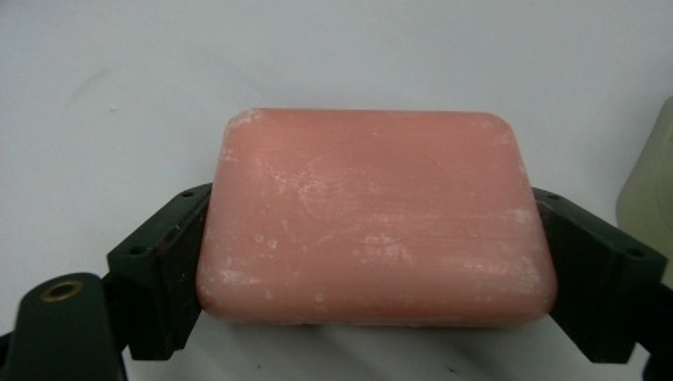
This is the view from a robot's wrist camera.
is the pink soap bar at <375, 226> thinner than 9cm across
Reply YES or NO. YES.
